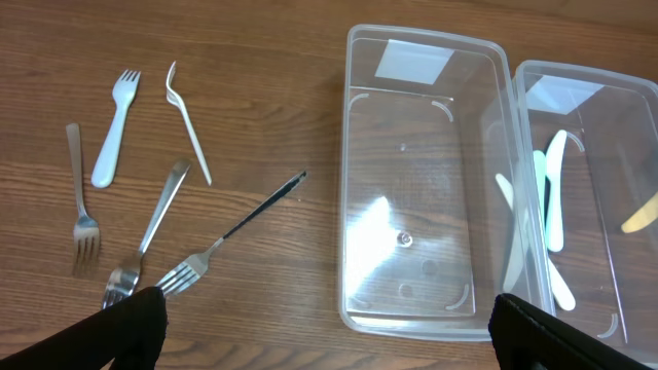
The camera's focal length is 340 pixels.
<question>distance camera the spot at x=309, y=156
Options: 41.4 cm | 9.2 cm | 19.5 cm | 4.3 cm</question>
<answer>41.4 cm</answer>
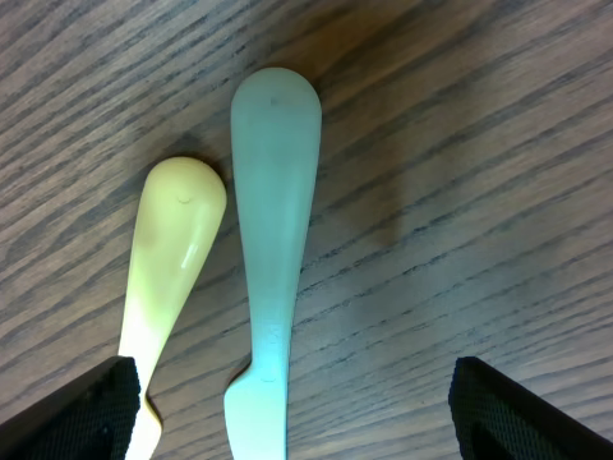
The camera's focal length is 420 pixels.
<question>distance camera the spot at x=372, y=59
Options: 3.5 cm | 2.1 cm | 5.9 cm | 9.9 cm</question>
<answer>9.9 cm</answer>
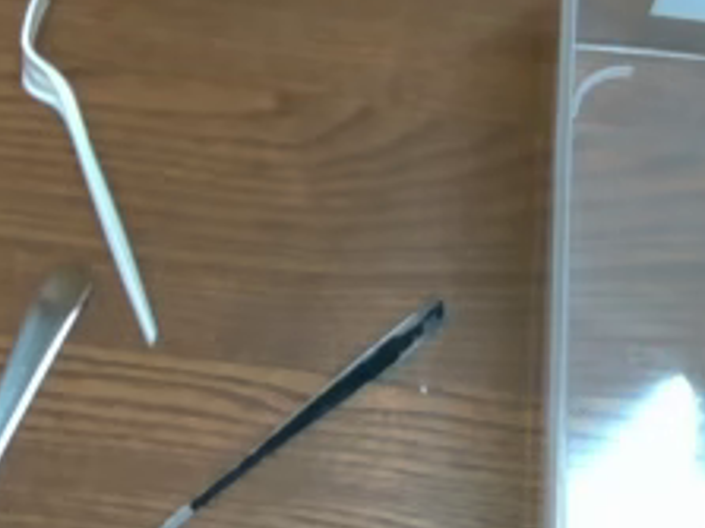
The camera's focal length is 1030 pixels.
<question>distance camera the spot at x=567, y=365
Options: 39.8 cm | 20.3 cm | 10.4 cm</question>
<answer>39.8 cm</answer>
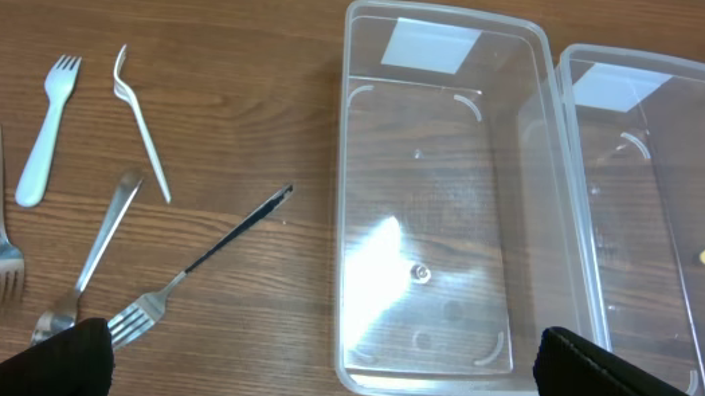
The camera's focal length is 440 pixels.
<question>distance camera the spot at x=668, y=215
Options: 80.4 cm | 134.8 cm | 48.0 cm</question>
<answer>48.0 cm</answer>
